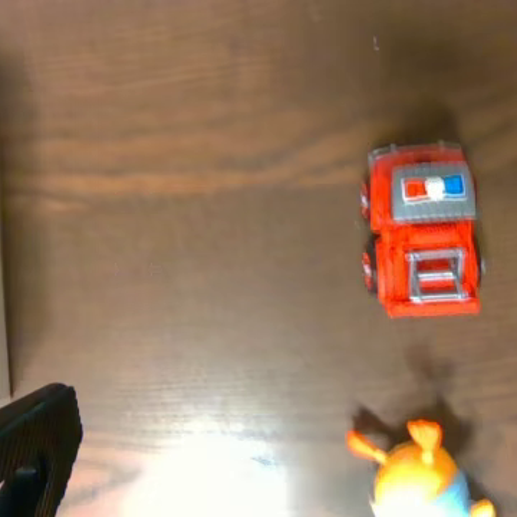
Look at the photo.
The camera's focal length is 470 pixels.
If the image centre were the origin and the x-axis pointed left, would the red toy truck's x value be positive or negative?
A. positive
B. negative
=> B
To slide the red toy truck toward the centre of the photo, which side of it should I push, left or right?
A. left
B. right
=> B
